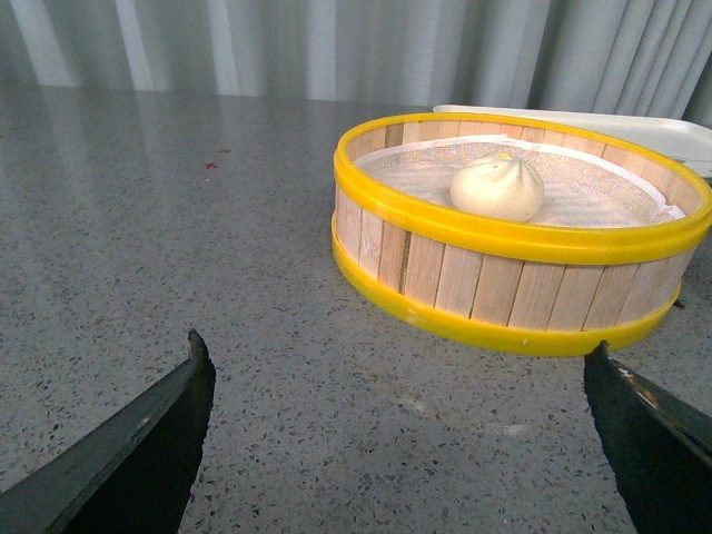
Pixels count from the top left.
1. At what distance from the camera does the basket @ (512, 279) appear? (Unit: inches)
7.8
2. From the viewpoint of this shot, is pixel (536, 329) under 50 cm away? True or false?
true
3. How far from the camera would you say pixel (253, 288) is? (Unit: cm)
25.5
